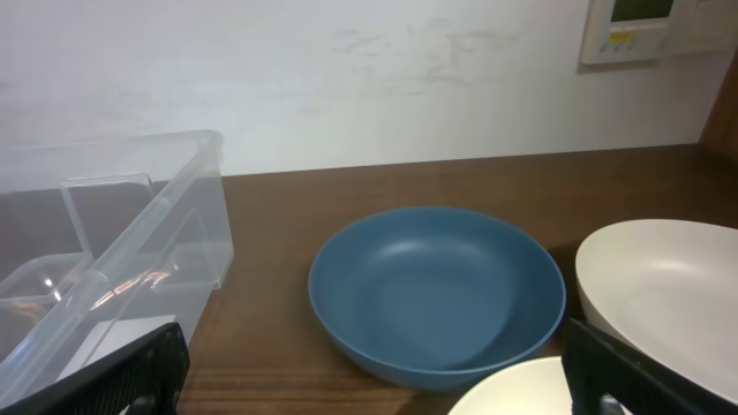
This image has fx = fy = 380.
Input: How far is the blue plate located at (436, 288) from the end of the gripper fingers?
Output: Approximately 10.4 in.
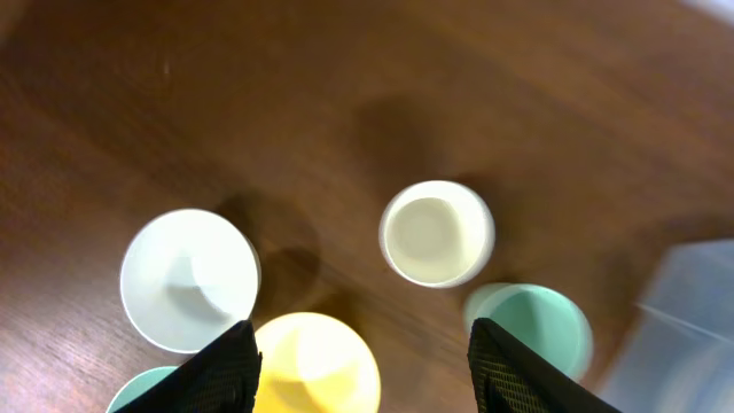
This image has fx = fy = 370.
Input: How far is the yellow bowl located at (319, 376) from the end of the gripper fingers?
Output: Approximately 11.1 in.
